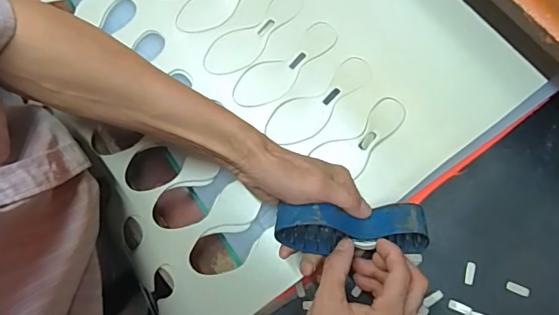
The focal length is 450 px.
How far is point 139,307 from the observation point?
588 millimetres

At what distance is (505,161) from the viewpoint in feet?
1.647

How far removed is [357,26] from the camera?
496mm

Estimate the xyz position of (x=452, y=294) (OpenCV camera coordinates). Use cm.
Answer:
(18.4, 14.5, 47.9)

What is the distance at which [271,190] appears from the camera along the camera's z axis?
396 mm

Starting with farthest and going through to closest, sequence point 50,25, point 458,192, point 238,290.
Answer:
point 458,192, point 238,290, point 50,25

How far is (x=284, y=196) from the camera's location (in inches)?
15.48

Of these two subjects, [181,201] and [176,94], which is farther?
[181,201]

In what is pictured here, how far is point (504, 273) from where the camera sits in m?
0.477

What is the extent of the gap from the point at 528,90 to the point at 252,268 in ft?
1.106

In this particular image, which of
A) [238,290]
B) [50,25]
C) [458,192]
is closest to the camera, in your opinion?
[50,25]

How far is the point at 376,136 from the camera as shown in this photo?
47.0 centimetres

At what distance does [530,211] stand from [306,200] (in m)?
0.272

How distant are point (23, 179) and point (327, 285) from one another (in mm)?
248

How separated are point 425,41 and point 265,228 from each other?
263 mm

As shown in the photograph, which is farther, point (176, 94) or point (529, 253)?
point (529, 253)

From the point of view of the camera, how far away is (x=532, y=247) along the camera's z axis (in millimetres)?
483

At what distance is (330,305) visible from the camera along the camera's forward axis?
37.0 centimetres

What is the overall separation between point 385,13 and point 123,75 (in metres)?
0.289

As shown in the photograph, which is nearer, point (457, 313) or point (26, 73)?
point (26, 73)

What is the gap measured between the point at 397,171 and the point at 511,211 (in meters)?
0.144

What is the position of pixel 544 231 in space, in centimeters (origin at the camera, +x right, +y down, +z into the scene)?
(28.7, 8.0, 48.6)

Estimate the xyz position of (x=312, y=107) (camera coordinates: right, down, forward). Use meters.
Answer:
(0.036, -0.054, 0.486)
